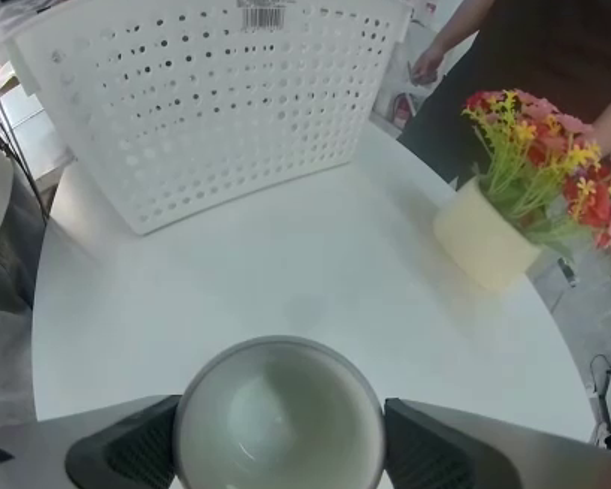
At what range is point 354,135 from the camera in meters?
0.30

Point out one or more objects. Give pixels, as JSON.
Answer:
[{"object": "cup", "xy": [272, 419]}]

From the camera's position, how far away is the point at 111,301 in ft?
0.56

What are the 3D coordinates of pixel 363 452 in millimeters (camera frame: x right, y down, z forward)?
(22, 69, 56)

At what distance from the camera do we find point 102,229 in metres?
0.23

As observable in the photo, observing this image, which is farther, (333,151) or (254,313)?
(333,151)

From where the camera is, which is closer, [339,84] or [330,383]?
[330,383]

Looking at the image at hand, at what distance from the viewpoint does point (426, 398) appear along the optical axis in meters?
0.15

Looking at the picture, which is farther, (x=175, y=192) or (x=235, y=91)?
(x=175, y=192)

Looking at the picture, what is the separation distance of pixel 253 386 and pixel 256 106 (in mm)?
221

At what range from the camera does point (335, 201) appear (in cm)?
28.5

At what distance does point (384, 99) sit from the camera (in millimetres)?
1942

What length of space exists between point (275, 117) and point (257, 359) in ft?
0.72

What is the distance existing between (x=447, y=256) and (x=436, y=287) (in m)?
0.05

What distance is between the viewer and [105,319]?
160 mm

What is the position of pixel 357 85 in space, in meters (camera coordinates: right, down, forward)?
(0.060, -0.179, 0.236)

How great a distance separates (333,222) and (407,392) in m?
0.19

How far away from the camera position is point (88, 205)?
250 mm
